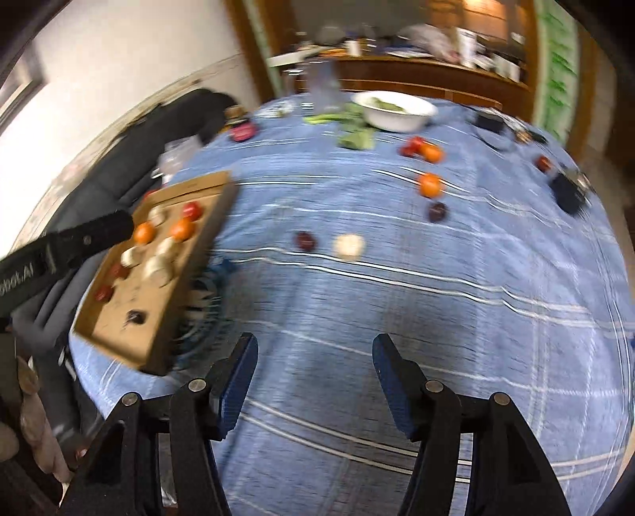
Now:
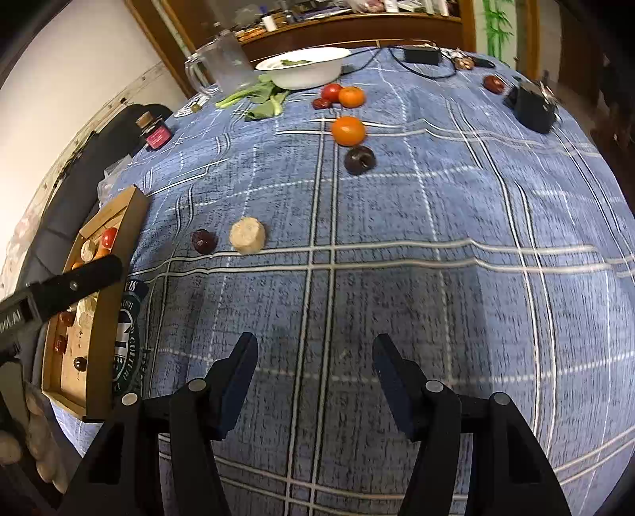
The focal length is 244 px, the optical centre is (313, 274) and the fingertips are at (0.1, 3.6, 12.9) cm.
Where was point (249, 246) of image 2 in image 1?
[348, 256]
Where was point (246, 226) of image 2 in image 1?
[350, 240]
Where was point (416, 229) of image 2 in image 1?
[468, 272]
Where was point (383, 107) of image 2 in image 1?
[456, 170]
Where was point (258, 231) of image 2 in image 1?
[360, 247]
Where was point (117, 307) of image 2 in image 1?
[191, 275]
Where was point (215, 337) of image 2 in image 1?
[307, 319]
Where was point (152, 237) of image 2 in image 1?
[246, 223]
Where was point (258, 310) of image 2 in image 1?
[351, 305]
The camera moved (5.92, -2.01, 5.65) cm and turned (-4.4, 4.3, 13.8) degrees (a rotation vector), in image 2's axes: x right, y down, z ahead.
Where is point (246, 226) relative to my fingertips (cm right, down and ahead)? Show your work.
In image 1: (350, 240)
Lens distortion: small
With the camera's turn undone = (350, 240) rotated by (4.4, -4.3, -13.8) degrees = (321, 215)
Parallax in x = 321 - 246 = 75 px
Pixels from centre = 321 - 313 = 8 px
Depth = (focal length * move right - pixels from centre * move ahead) / parallax = (244 * 5.92 - 8 * 5.65) / 75 = (1444.48 - 45.2) / 75 = 1399.28 / 75 = 18.7 cm
Right of the camera ≈ -5.4 cm
Down from the camera ≈ -3.8 cm
From the fingertips = (right, down, depth) - fingertips = (-5.4, -3.8, 18.7) - (0.1, 3.6, 12.9) = (-5.5, -7.4, 5.8) cm
If I closed now, would that point be between the fingertips? no
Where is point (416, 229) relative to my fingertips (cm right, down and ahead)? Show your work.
In image 1: (468, 272)
Lens distortion: too large to triangulate
Depth by eye ≈ 15.6 cm
Right of the camera ≈ 7.1 cm
Down from the camera ≈ -3.1 cm
From the fingertips = (right, down, depth) - fingertips = (7.1, -3.1, 15.6) - (0.1, 3.6, 12.9) = (7.0, -6.7, 2.7) cm
If I closed now, would that point be between the fingertips? no
